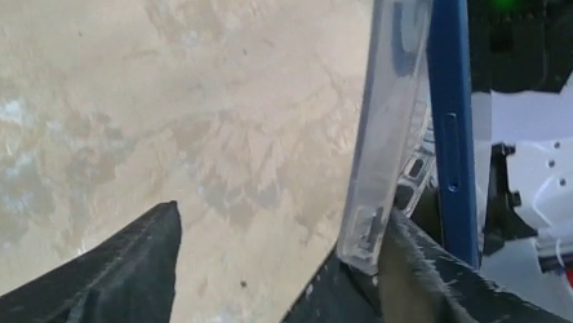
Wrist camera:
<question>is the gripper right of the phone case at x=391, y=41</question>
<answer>no</answer>
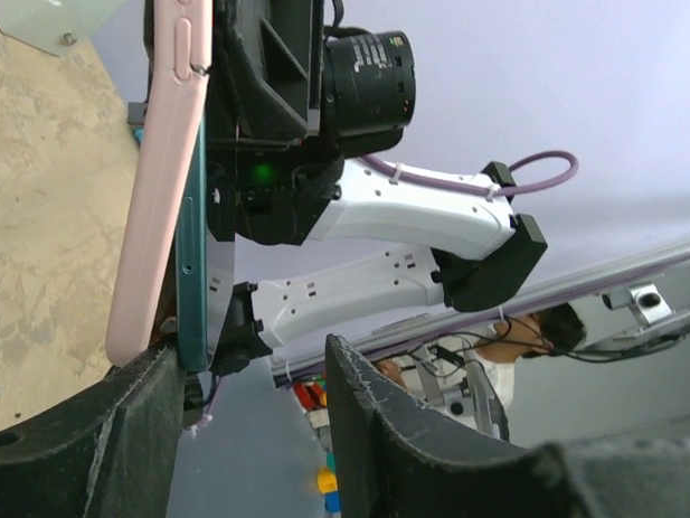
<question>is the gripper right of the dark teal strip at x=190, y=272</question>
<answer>yes</answer>
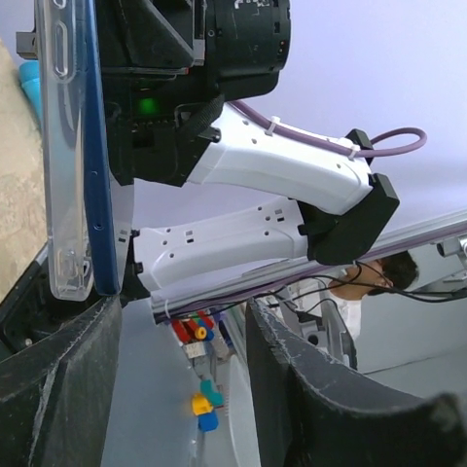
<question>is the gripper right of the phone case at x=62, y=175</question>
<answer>yes</answer>
